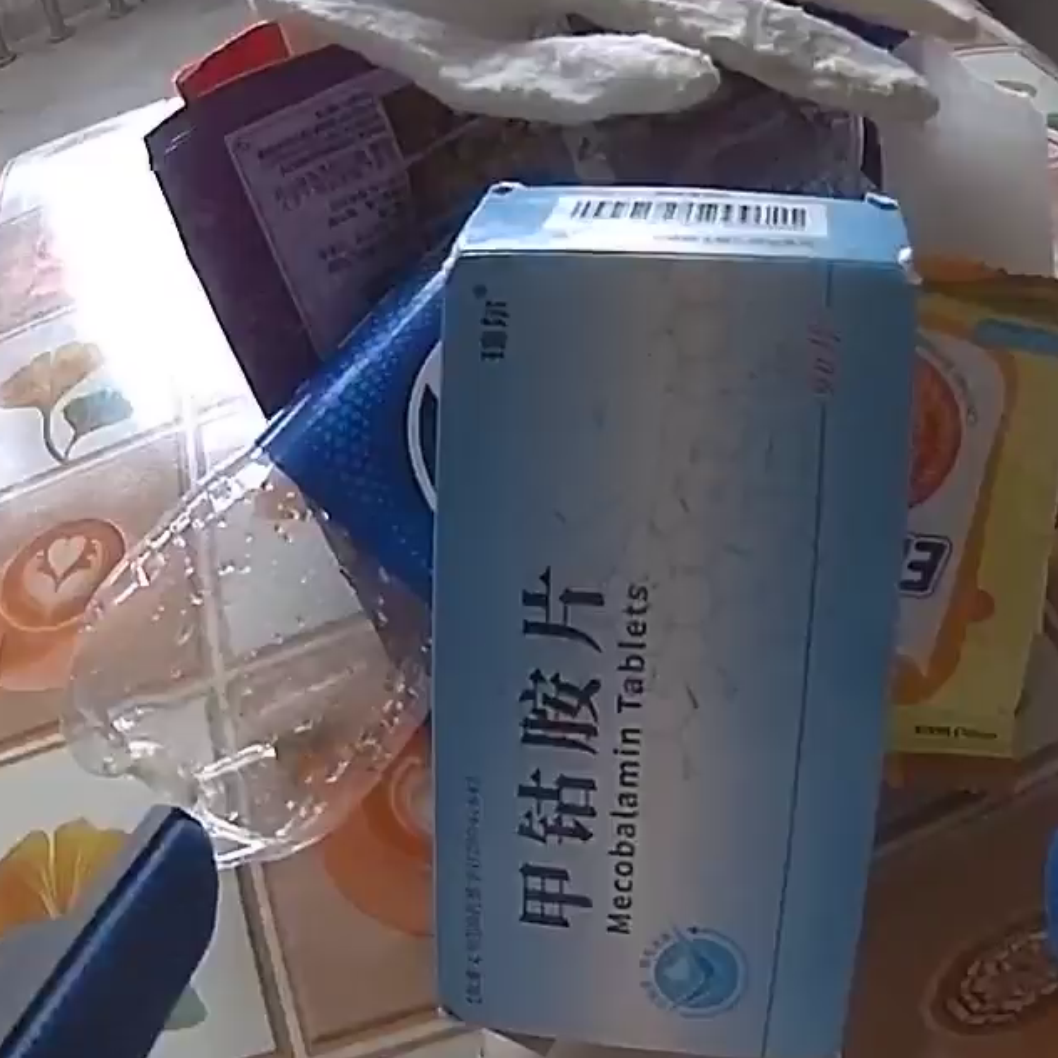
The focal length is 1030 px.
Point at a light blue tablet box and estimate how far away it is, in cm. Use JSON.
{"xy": [663, 621], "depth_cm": 15.7}
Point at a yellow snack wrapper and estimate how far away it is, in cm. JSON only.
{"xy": [973, 554], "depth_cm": 20.4}
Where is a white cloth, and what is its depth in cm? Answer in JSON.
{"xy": [621, 2], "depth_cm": 19.1}
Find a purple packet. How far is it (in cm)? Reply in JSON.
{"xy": [303, 203], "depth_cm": 21.0}
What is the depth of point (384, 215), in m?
0.218
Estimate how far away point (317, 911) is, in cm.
20.3
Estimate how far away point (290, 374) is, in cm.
22.2
